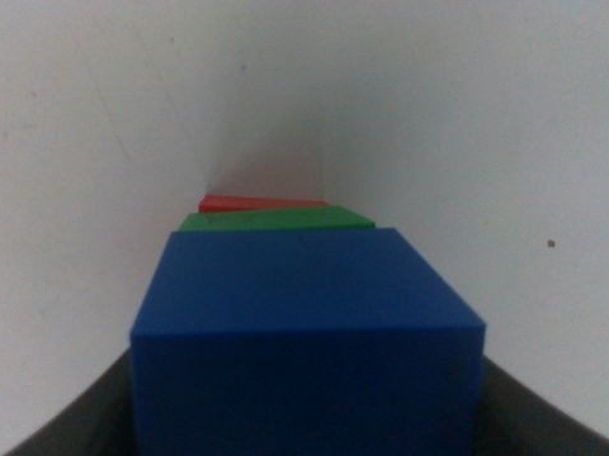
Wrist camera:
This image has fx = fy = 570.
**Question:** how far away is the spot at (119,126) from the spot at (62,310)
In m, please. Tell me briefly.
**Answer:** Best guess: 0.079 m.

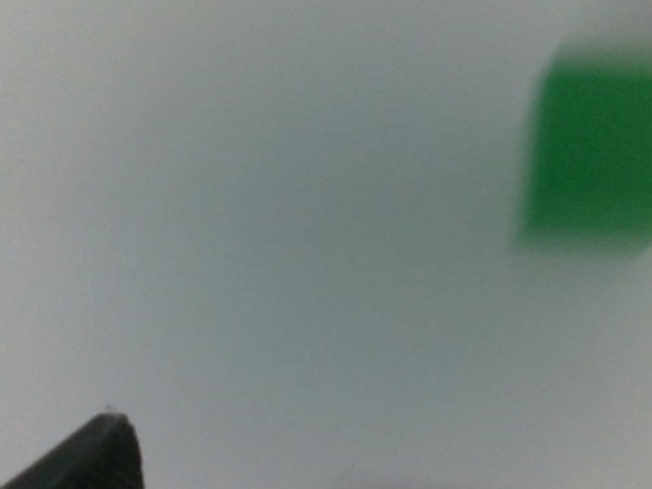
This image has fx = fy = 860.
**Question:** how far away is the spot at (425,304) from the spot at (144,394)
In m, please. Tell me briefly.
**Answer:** Best guess: 0.114 m.

